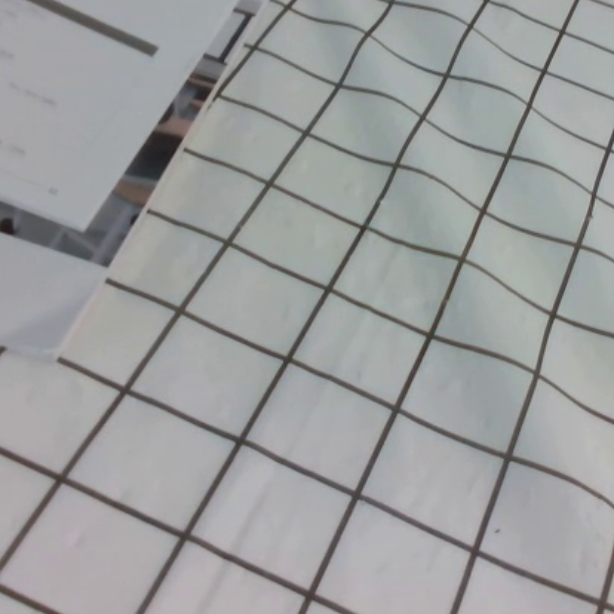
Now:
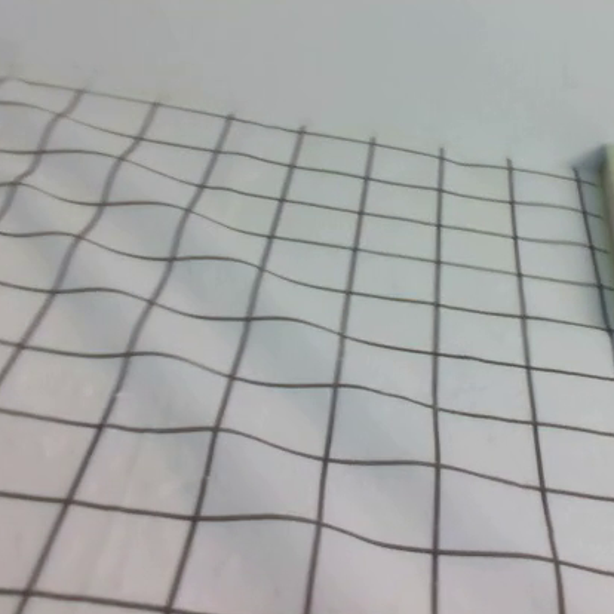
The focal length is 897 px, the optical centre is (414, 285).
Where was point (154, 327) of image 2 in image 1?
[421, 143]
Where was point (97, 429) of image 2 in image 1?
[360, 229]
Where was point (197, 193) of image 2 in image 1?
[481, 7]
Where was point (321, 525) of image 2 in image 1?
[537, 376]
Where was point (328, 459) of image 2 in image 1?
[555, 314]
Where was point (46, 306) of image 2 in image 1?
[331, 98]
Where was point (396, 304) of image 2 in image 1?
out of view
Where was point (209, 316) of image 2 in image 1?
[473, 144]
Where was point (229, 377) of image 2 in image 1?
[480, 211]
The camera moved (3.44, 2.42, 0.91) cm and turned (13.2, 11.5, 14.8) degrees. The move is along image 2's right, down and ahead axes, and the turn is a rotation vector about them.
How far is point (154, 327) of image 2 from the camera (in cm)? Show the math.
In image 1: (421, 143)
Lens distortion: small
With the camera's turn undone = (421, 143) rotated by (-13.2, -11.5, -14.8) degrees = (230, 375)
Shift in x = 230 - 154 = 76 px
Pixels from centre = 230 - 414 = -184 px
Depth = (focal length * move right - pixels from centre * move ahead) / shift = (897 * 3.44 - (-184) * 0.91) / 76 = (3085.68 - (-167.44)) / 76 = 3253.12 / 76 = 42.8 cm
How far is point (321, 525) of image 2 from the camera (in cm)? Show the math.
In image 1: (537, 376)
Lens distortion: small
With the camera's turn undone = (537, 376) rotated by (-13.2, -11.5, -14.8) degrees = (406, 577)
Shift in x = 406 - 321 = 85 px
Pixels from centre = 406 - 414 = -8 px
Depth = (focal length * move right - pixels from centre * move ahead) / shift = (897 * 3.44 - (-8) * 0.91) / 85 = (3085.68 - (-7.28)) / 85 = 3092.96 / 85 = 36.4 cm
